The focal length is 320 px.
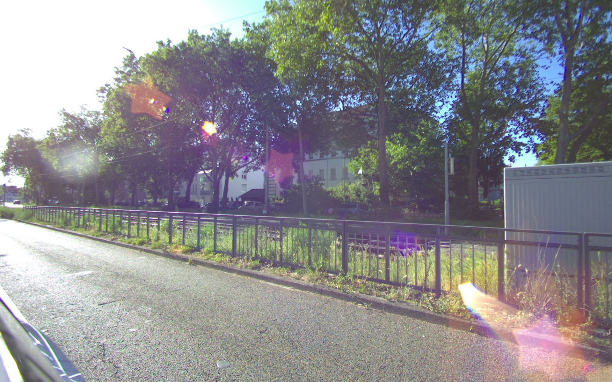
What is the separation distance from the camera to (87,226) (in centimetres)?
1448

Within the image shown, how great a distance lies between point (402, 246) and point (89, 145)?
198 ft

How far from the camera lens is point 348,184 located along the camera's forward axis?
47.8m

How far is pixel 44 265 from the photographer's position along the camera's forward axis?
279 inches

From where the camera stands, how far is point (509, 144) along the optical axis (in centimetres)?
2379

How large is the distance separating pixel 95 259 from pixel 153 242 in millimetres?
1862

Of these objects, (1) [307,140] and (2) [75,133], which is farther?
(2) [75,133]

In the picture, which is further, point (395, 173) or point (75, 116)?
point (75, 116)

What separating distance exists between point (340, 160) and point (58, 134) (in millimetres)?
52894

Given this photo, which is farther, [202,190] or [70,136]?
[202,190]

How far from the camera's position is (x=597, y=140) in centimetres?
3074

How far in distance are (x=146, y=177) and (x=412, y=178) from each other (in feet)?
149

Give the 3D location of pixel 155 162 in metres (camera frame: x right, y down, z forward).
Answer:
(-25.50, -4.74, 55.61)

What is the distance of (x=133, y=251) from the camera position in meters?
8.75

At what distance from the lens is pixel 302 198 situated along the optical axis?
29763 millimetres

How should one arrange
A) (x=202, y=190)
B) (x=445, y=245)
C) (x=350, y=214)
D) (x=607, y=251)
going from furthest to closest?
(x=202, y=190), (x=350, y=214), (x=445, y=245), (x=607, y=251)

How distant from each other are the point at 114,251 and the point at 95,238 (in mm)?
3110

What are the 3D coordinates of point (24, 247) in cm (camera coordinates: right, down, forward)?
(-854, 173, 981)

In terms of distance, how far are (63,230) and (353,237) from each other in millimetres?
12763

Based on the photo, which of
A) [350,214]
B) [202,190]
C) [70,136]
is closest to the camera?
[350,214]

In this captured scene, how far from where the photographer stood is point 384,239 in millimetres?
12678

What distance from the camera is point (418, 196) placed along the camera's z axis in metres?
39.1

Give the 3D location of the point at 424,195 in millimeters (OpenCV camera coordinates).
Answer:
(14435, 596, 37348)
